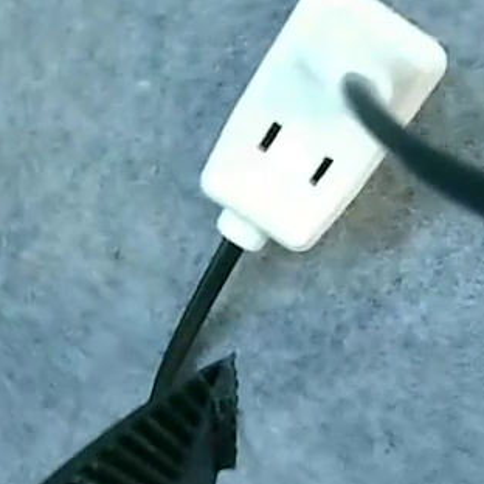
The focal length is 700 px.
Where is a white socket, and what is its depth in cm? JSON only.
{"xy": [318, 115], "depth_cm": 14.7}
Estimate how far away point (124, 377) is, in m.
0.202
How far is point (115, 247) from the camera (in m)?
0.188
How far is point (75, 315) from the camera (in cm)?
19.8
